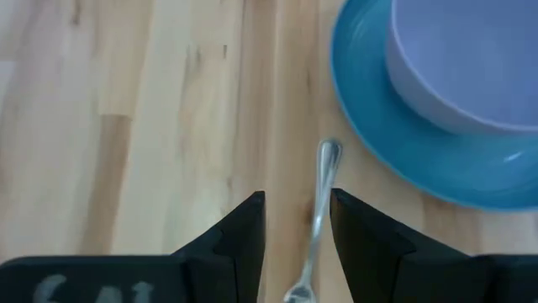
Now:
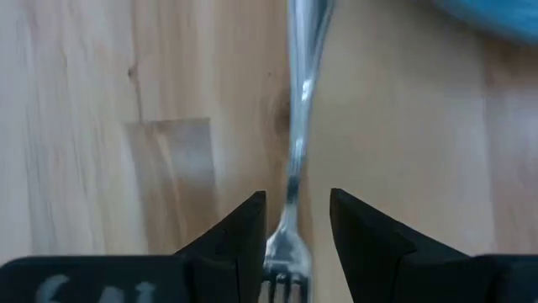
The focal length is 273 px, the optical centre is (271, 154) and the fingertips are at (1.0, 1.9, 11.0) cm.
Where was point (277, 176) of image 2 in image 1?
[301, 252]
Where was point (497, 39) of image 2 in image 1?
[433, 197]
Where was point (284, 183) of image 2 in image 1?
[306, 254]
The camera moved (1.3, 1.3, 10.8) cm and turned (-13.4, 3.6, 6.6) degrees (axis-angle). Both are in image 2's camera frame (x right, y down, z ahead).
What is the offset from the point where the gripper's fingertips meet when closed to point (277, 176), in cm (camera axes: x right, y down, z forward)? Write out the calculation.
Match in image 1: (301, 252)
Lens distortion: small, but the point shifts too little to triangulate reliably
Depth by eye ≈ 12.8 cm
Right of the camera = (x - centre x) * depth / focal length = (277 - 271) * 12.8 / 273 = 0.3 cm
Down from the camera = (y - centre y) * depth / focal length = (176 - 154) * 12.8 / 273 = 1.0 cm
From the fingertips = (right, down, depth) - fingertips = (0.3, 1.0, 12.8) - (1.0, 1.9, 11.0) = (-0.7, -0.9, 1.8) cm
Between the fingers? no
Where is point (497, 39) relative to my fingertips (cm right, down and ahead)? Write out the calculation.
Match in image 1: (433, 197)
Lens distortion: small
Without the rotation = (433, 197) rotated by (13.4, -3.6, -6.6) degrees = (410, 115)
Shift in x = 410 - 497 = -87 px
Pixels from centre = 410 - 271 = 139 px
Depth = (focal length * move right - pixels from centre * move ahead) / shift = (273 * 1.3 - 139 * 10.8) / (-87) = (354.9 - 1501.2) / (-87) = -1146.3 / (-87) = 13.2 cm
Right of the camera ≈ 11.1 cm
Down from the camera ≈ -5.6 cm
From the fingertips = (right, down, depth) - fingertips = (11.1, -5.6, 13.2) - (1.0, 1.9, 11.0) = (10.1, -7.5, 2.2) cm
Between the fingers? no
